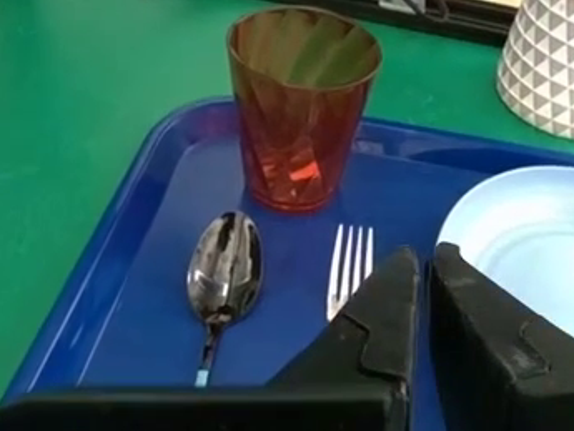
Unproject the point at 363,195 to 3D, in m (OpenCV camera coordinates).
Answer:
(0.056, -0.015, 0.386)

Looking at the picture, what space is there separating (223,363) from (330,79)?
0.182 metres

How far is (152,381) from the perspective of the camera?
291 mm

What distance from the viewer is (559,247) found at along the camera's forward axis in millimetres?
351

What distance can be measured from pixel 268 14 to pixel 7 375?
23.1 cm

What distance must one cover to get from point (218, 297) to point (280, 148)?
89mm

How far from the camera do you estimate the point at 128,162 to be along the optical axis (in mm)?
398

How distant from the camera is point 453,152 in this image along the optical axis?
16.02 inches

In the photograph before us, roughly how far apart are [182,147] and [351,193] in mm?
126

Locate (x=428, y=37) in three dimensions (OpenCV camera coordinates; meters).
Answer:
(0.150, -0.189, 0.550)

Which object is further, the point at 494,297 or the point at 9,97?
the point at 9,97

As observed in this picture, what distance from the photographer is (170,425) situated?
3.7 centimetres

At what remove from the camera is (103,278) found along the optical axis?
31.4cm

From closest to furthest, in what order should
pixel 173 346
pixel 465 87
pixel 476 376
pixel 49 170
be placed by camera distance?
pixel 476 376
pixel 173 346
pixel 49 170
pixel 465 87

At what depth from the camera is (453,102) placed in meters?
0.477

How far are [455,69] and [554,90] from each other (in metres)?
0.116

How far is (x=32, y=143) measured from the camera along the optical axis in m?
0.404

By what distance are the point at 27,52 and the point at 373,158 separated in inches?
11.71

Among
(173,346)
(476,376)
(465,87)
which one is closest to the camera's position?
(476,376)

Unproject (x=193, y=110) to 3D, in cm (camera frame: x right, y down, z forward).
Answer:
(-6.5, -7.6, 40.4)

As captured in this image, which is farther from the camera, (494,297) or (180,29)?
(180,29)

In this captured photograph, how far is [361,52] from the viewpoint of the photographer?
0.318m
